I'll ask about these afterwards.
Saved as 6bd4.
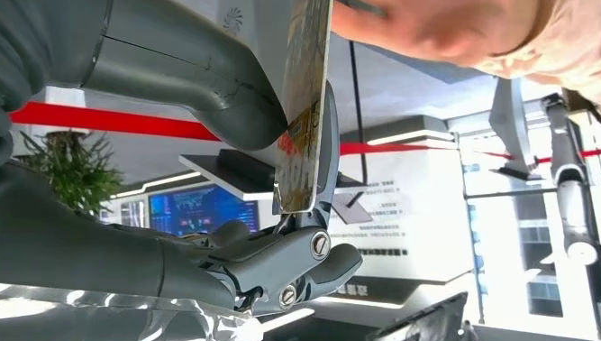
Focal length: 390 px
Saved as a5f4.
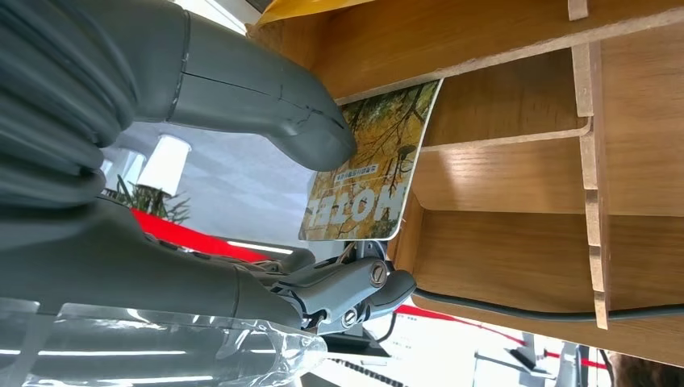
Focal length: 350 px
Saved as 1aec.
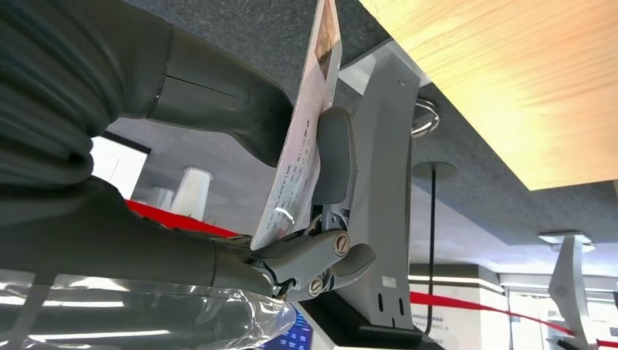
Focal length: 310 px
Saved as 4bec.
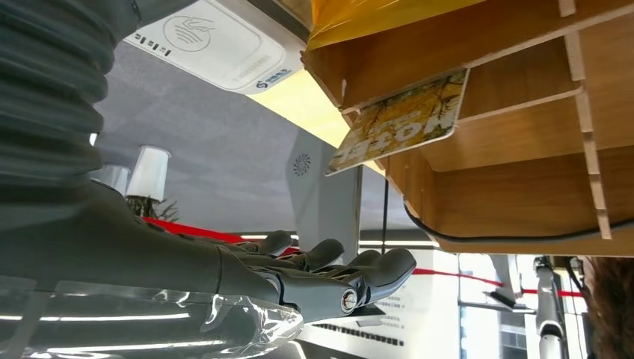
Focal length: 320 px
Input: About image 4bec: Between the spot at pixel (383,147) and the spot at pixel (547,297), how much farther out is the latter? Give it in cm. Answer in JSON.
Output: {"estimate_cm": 144}
